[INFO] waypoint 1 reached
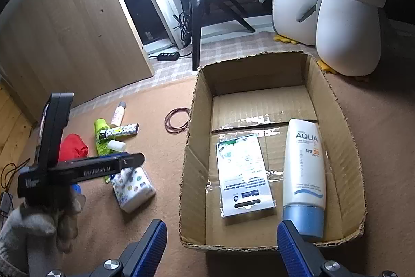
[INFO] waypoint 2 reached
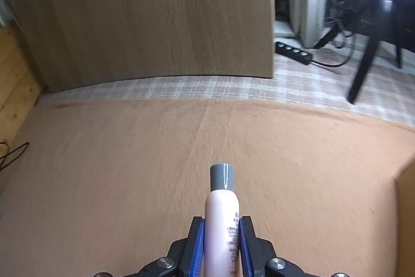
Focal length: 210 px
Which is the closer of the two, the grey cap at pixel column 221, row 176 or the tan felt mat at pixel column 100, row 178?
The grey cap
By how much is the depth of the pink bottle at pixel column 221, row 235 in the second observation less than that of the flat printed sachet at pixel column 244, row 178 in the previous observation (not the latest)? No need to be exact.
5 in
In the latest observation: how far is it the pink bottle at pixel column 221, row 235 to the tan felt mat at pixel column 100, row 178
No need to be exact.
About 8 in
